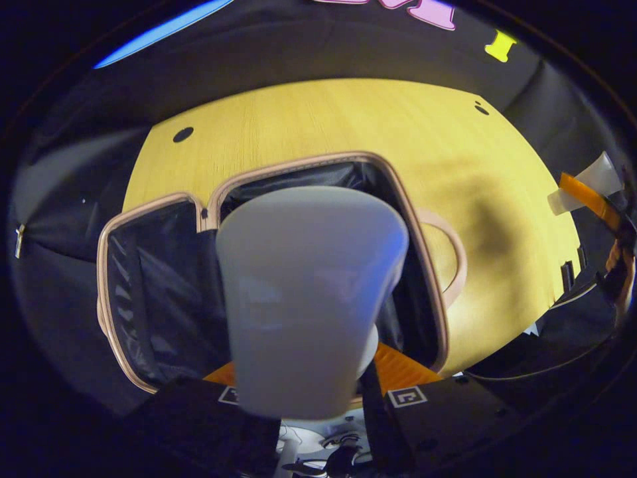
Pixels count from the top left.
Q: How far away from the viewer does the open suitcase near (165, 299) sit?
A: ~0.217 m.
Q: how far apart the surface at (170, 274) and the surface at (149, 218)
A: ~0.109 m.
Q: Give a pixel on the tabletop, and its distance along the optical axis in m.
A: (331, 119), 0.343 m
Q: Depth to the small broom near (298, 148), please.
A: I don't see the small broom anywhere in the frame.
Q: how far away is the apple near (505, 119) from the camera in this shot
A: I can't answer that: there isn't an apple in the photo.
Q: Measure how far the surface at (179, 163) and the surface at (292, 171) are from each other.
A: ~0.278 m.
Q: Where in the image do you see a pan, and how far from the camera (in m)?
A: This photo doesn't show any pan.
